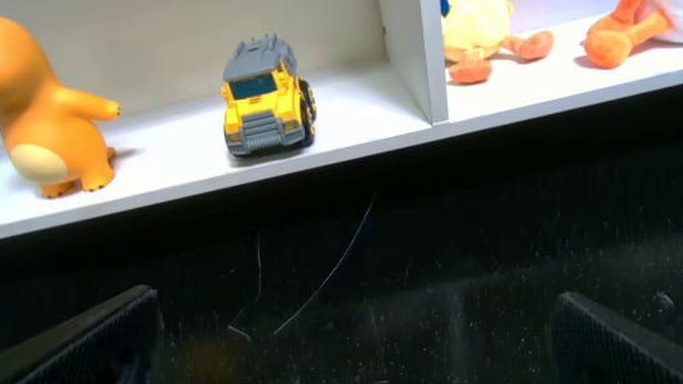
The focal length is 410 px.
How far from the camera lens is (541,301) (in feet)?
0.877

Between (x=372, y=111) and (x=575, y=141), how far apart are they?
222 millimetres

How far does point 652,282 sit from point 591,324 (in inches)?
9.22

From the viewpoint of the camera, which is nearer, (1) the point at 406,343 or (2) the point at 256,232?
(1) the point at 406,343

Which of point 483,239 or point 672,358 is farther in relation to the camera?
point 483,239

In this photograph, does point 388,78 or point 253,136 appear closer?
point 253,136

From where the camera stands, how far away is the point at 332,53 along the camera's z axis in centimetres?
45.3

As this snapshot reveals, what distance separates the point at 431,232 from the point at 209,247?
207 mm

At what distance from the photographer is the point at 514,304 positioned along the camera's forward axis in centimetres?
27.0

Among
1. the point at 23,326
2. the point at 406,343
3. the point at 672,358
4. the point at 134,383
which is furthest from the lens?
the point at 23,326

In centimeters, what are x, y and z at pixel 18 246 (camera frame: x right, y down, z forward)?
(-38.2, 6.4, 46.8)

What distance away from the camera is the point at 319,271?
0.331 metres

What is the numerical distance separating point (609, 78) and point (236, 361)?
32.8 cm

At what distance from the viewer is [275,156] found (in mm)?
307

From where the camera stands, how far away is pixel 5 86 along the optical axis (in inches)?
10.44

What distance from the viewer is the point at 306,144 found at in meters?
0.310

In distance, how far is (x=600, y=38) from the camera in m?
0.304

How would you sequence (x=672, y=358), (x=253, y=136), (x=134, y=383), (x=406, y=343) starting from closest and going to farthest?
(x=672, y=358)
(x=134, y=383)
(x=406, y=343)
(x=253, y=136)

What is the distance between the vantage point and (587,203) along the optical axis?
33.6 centimetres

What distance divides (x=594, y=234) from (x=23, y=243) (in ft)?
1.927

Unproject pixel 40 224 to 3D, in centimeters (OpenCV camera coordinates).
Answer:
(-23.7, 2.6, 31.2)

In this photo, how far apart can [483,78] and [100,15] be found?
0.381 metres

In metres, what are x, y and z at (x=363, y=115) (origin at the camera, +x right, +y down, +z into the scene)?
(0.018, -0.064, 0.339)
